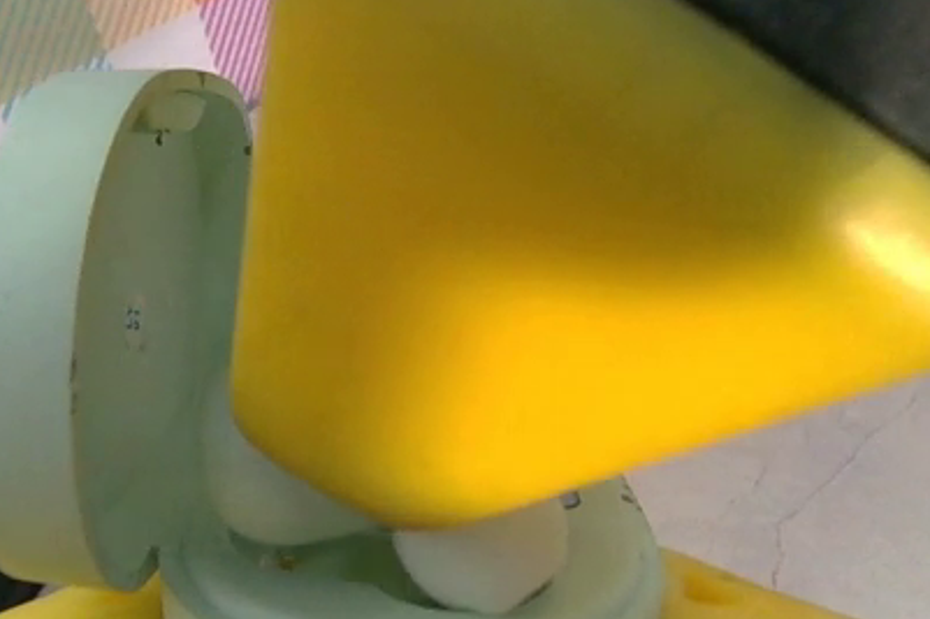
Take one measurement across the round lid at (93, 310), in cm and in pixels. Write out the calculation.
True span ≈ 3.5 cm
Edge pixels: (66, 582), (118, 72)
Apparent span = sqrt((118 - 66)^2 + (582 - 72)^2) = 513 px
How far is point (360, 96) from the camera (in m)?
0.04
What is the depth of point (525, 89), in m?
0.03
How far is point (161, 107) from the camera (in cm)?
6.9
